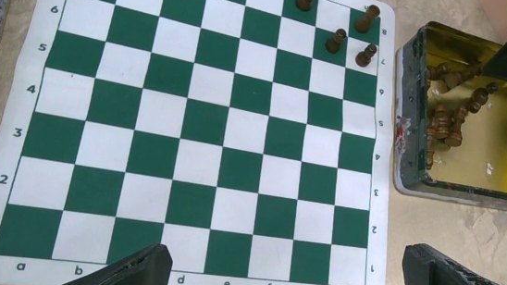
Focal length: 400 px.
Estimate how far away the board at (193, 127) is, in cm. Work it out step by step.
Actual size ~ 33.7 cm
Edge pixels: (4, 113), (392, 142)
Size in pixels = sqrt((392 - 4)**2 + (142 - 113)**2) = 389 px
Distance from the camera = focal length * actual size / size in pixels = 400 * 33.7 / 389 = 34.7 cm
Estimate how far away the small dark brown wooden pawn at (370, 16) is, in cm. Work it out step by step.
Actual size ~ 3.1 cm
Edge pixels: (357, 30), (378, 8)
Size in pixels = sqrt((378 - 357)**2 + (30 - 8)**2) = 30 px
Distance from the camera = focal length * actual size / size in pixels = 400 * 3.1 / 30 = 41.3 cm
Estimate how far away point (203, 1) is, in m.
0.37
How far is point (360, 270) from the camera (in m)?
0.38
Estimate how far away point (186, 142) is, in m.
0.34
